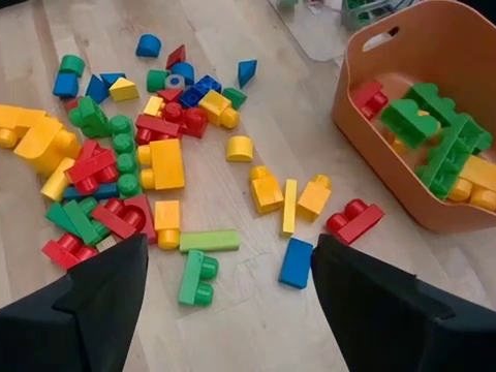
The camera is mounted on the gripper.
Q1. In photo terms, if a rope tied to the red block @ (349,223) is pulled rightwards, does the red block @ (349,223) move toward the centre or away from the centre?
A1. away from the centre

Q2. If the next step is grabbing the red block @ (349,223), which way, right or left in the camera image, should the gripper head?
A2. right

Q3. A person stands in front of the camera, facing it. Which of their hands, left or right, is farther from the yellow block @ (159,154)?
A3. left

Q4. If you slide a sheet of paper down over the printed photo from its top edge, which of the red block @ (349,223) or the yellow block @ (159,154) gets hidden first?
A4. the yellow block

